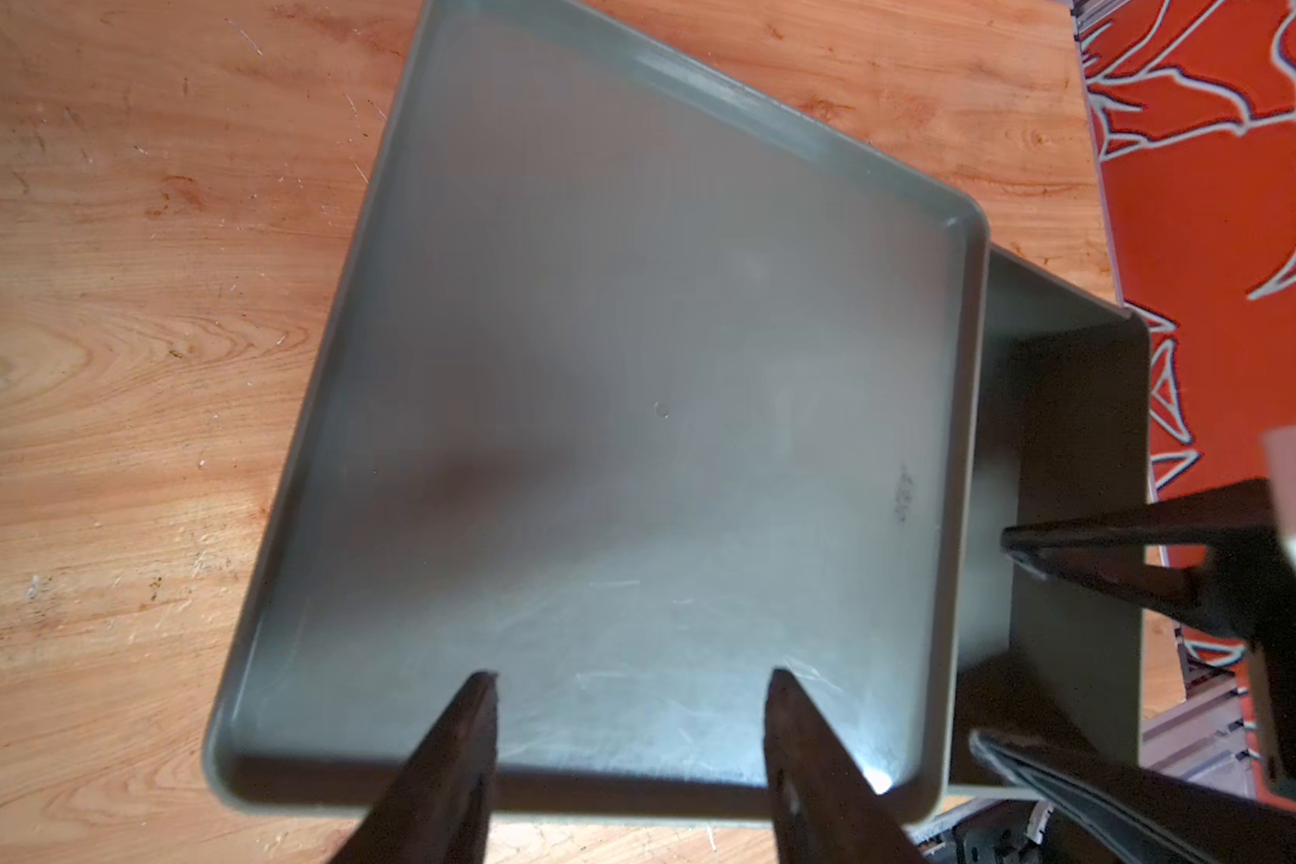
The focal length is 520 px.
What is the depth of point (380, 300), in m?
0.131
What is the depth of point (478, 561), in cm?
13.5
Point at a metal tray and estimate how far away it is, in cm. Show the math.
Location: (623, 484)
Endpoints: (559, 813), (771, 101)
Size in pixels = sqrt((771 - 559)^2 + (813 - 101)^2) = 743 px
Real size: about 20.0 cm
Distance = focal length * real size / size in pixels = 520 * 20.0 / 743 = 14.0 cm
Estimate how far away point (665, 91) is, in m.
0.162
